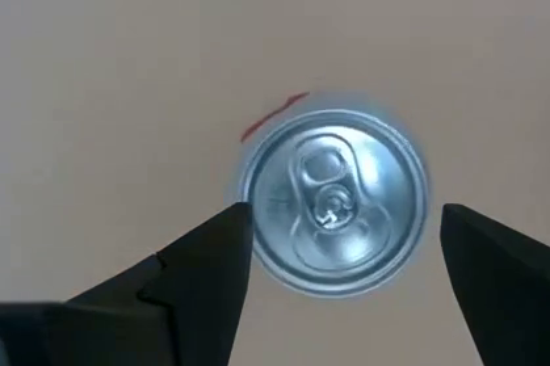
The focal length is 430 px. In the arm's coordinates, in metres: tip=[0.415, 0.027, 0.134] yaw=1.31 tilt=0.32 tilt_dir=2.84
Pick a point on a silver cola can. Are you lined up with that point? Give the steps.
Silver cola can: at (335, 202)
Spot straight below the gripper: (346, 213)
Offset right in the picture ≈ -0.003 m
Offset up in the picture ≈ 0.003 m
Picture right, in the arm's axes = (cos(yaw), sin(yaw)) = (cos(1.31), sin(1.31)) = (0.258, 0.966)
Picture up, in the arm's axes = (-sin(yaw), cos(yaw)) = (-0.966, 0.258)
Move = offset right × picture right + offset up × picture up = -0.003 × (0.258, 0.966) + 0.003 × (-0.966, 0.258) = (-0.004, -0.002) m
New position = tip + move = (0.415, 0.027) + (-0.004, -0.002) = (0.411, 0.025) m
Length of the move = √((-0.004)² + (-0.002)²) = 0.004 m
Lined up (within 0.02 m)? 0.004 < 0.02, so yes
